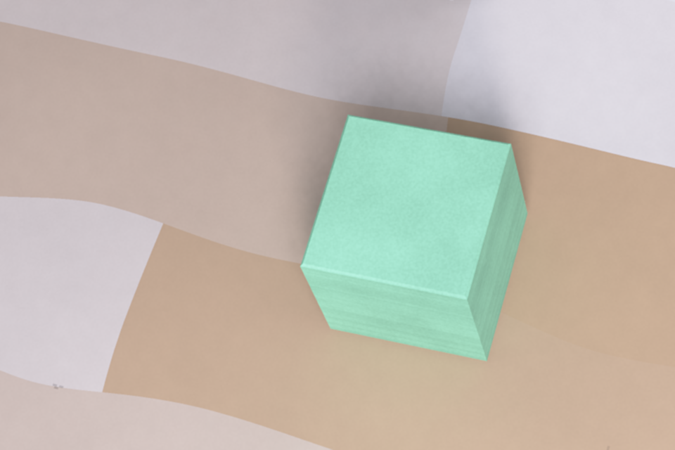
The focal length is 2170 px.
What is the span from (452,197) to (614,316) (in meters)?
0.06

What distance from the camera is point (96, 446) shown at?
2.054 ft

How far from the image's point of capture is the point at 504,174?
1.935 ft

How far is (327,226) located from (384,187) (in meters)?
0.02

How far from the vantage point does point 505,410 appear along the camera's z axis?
0.61m

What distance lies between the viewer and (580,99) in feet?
2.12

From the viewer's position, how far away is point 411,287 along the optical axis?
578 millimetres

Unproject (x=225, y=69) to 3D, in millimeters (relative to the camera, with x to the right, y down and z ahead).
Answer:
(-35, -48, 671)

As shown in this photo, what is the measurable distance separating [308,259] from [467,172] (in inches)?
1.95

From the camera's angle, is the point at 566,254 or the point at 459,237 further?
the point at 566,254

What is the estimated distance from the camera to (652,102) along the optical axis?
2.100 ft

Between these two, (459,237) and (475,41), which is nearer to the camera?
(459,237)

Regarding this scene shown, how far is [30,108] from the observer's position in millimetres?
678

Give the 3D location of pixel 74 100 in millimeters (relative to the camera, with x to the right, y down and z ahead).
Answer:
(-82, -39, 676)

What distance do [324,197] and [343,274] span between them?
24 mm

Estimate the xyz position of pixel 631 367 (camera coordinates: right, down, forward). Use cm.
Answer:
(8.2, 4.0, 60.7)

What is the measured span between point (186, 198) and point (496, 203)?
11.2 centimetres

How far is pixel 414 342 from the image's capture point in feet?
2.03

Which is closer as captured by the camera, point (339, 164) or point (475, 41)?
point (339, 164)

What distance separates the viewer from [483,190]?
586 mm

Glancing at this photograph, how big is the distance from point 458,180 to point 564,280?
0.05 m
